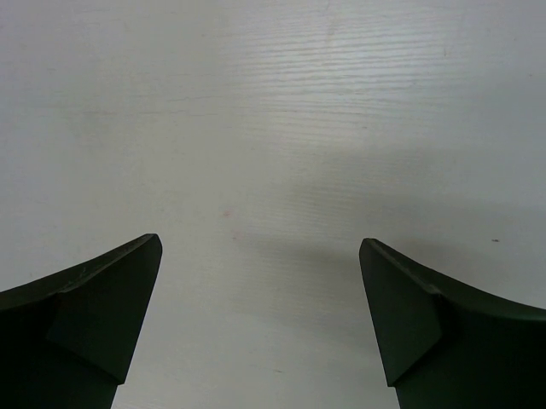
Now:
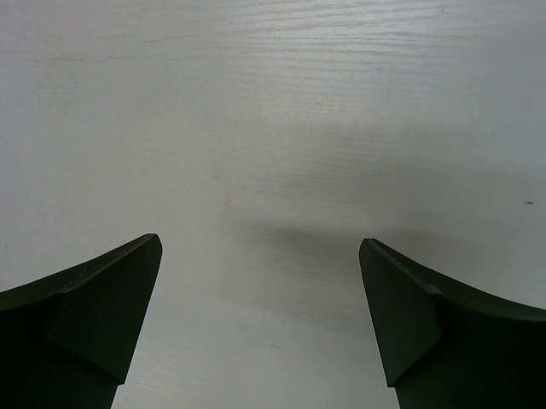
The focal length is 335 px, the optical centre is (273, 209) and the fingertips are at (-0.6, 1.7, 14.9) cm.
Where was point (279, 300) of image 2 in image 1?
[285, 315]
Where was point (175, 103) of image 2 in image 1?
[193, 151]
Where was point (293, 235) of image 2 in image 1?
[298, 255]
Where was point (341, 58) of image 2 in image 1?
[333, 118]
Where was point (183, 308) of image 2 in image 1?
[191, 324]
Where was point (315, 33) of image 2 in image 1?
[312, 98]
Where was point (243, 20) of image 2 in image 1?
[253, 85]
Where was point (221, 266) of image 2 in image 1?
[229, 285]
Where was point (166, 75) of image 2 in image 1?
[186, 128]
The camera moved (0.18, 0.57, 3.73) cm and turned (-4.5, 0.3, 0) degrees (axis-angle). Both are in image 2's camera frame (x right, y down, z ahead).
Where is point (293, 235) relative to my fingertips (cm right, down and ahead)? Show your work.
Same point in image 1: (298, 255)
Lens distortion: small
Without the rotation = (298, 255) rotated by (4.5, -0.3, 0) degrees = (296, 228)
Disparity in y = 228 - 235 = -7 px, too small to triangulate
Depth by eye ≈ 24.6 cm
Right of the camera = (x - centre x) · depth / focal length = (293 - 273) · 24.6 / 335 = 1.5 cm
Down from the camera = (y - centre y) · depth / focal length = (235 - 209) · 24.6 / 335 = 1.9 cm
Offset = (right, down, depth) - fingertips = (1.5, 1.9, 24.6) - (-0.6, 1.7, 14.9) = (2.1, 0.2, 9.7) cm
Would closing now pinch that exact spot? no
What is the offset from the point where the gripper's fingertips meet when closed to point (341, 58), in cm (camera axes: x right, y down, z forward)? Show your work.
Same point in image 1: (333, 118)
Lens distortion: small
Without the rotation = (333, 118) rotated by (4.5, -0.3, 0) degrees = (333, 89)
Disparity in y = 89 - 58 = 31 px
Pixels from centre = 89 - 209 = -120 px
Depth = (focal length · move down - pixels from centre · move ahead) / disparity = (335 · 0.57 - (-120) · 3.73) / 31 = (190.95 - (-447.6)) / 31 = 638.55 / 31 = 20.6 cm
Right of the camera = (x - centre x) · depth / focal length = (341 - 273) · 20.6 / 335 = 4.2 cm
Down from the camera = (y - centre y) · depth / focal length = (58 - 209) · 20.6 / 335 = -9.3 cm
Offset = (right, down, depth) - fingertips = (4.2, -9.3, 20.6) - (-0.6, 1.7, 14.9) = (4.8, -11.0, 5.7) cm
Would closing now pinch that exact spot? no
